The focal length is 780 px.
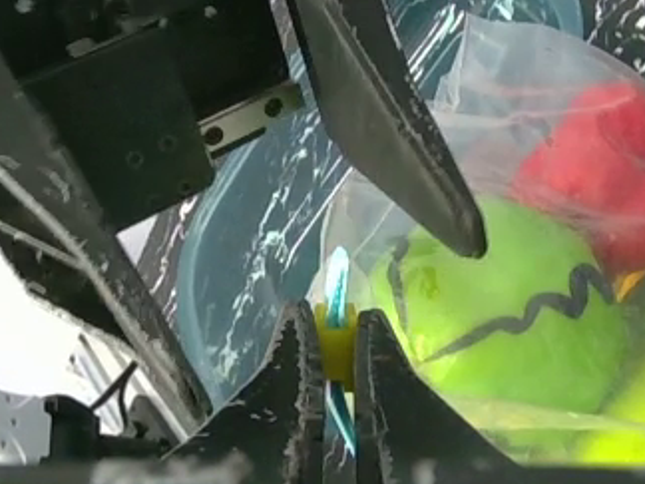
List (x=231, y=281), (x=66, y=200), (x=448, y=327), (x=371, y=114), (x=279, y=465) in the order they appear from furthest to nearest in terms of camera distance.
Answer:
(x=231, y=281) → (x=448, y=327) → (x=371, y=114) → (x=66, y=200) → (x=279, y=465)

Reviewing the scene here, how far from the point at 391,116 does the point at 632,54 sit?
1.061 ft

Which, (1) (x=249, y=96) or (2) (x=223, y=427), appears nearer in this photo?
(2) (x=223, y=427)

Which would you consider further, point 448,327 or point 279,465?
point 448,327

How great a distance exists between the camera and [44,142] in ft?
0.525

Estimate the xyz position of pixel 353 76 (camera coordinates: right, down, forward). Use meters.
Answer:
(0.007, -0.039, 0.181)

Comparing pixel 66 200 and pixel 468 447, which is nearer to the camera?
pixel 468 447

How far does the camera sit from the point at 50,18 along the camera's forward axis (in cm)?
18.0

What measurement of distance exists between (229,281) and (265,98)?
1.712 feet

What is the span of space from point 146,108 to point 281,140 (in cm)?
53.2

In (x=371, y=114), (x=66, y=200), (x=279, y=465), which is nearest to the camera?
(x=279, y=465)

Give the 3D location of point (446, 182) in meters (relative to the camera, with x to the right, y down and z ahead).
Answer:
(0.028, -0.013, 0.172)

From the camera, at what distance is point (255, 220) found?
71.9cm

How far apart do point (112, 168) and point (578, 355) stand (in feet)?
0.431

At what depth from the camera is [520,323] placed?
20.5 cm

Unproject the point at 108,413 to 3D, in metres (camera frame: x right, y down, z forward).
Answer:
(-0.219, 0.175, 0.813)

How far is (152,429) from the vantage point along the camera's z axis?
2.436 ft

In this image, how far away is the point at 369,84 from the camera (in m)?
0.176

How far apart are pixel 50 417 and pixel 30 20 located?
476mm

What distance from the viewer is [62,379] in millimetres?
969

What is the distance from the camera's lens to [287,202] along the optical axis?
0.683 metres

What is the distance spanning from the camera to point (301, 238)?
25.65 inches

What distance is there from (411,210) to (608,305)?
0.246 ft
